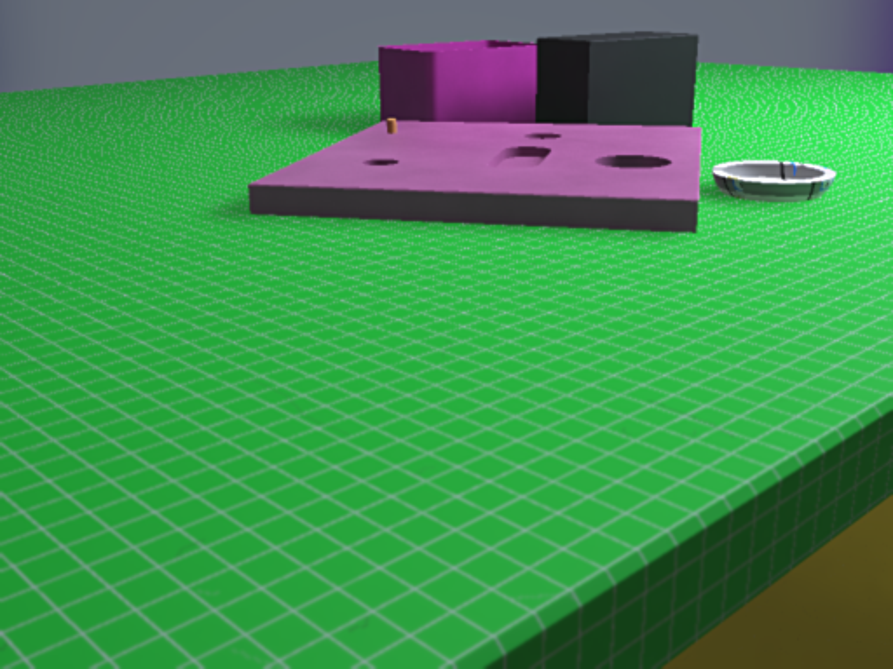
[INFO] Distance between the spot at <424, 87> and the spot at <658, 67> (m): 0.147
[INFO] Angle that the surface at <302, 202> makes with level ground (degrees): 90
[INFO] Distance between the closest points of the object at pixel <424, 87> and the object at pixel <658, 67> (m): 0.040
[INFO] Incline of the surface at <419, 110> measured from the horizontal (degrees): 90
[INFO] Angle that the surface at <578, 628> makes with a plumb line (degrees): 0
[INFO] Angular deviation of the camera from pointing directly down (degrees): 71
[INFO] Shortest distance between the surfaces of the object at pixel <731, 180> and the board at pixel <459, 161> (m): 0.006
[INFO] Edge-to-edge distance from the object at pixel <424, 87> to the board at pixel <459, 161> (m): 0.036
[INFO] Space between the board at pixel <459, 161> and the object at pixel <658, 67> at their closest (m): 0.012
